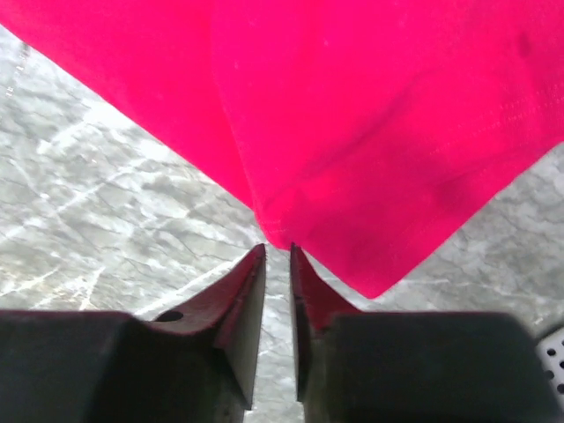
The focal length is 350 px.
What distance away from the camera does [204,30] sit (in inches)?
5.62

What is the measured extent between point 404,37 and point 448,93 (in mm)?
34

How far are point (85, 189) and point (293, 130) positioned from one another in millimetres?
114

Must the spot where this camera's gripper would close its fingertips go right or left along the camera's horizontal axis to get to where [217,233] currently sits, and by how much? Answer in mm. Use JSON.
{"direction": "left", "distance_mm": 35}

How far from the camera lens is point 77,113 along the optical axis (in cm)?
16.3

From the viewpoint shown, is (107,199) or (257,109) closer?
(257,109)

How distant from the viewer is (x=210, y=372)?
5.5 centimetres

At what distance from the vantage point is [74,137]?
16.8cm

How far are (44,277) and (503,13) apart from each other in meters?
0.27

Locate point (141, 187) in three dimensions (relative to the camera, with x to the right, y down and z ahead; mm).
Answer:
(-78, -12, 182)

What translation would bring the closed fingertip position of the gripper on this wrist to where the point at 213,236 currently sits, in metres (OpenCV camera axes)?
(-0.037, -0.003, 0.048)

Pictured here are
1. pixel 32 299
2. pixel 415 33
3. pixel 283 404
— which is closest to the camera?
pixel 415 33

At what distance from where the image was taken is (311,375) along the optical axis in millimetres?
55

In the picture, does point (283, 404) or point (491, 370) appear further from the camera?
point (283, 404)

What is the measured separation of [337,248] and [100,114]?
0.14m

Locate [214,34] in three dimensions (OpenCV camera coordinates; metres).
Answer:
(-0.031, -0.073, 0.143)

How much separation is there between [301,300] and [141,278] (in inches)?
6.07

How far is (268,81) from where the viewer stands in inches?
5.78

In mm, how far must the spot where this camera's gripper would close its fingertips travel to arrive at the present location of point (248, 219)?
49

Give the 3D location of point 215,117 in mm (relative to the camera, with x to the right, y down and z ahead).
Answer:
(-35, -43, 163)

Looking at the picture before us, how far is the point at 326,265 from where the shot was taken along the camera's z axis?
199mm

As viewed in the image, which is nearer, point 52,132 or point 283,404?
point 52,132

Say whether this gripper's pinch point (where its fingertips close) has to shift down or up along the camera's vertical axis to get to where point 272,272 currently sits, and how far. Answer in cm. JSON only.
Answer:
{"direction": "down", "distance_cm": 2.0}

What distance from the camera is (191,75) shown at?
0.15m

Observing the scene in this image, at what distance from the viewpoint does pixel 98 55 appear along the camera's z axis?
5.75 inches

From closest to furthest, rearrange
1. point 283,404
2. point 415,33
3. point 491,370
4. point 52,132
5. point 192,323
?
point 491,370, point 192,323, point 415,33, point 52,132, point 283,404

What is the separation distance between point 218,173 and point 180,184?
0.02 m
